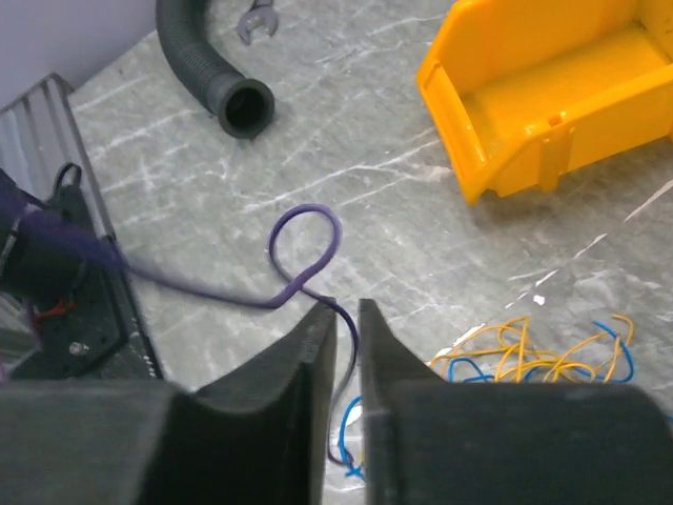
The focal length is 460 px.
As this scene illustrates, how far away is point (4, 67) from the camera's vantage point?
1.827 feet

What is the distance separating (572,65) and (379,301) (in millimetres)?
232

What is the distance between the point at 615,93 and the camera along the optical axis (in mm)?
235

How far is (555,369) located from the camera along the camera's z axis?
266 mm

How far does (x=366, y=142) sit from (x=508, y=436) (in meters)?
0.364

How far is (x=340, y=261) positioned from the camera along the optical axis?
0.347m

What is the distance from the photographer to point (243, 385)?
7.7cm

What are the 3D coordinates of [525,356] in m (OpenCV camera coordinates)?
(0.117, 0.064, 0.275)

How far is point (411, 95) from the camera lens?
38.1 cm

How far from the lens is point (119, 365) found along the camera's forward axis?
380 mm

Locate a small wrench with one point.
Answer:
[261, 19]

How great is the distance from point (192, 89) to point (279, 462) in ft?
1.398

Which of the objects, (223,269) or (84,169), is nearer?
(223,269)

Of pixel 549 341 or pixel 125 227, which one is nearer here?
pixel 549 341

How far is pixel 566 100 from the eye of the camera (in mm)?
327

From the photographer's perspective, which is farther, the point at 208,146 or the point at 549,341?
the point at 208,146

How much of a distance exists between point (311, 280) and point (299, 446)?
27.0 cm

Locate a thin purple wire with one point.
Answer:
(304, 247)

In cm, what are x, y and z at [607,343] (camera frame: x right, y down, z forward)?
(16.1, 5.4, 26.1)
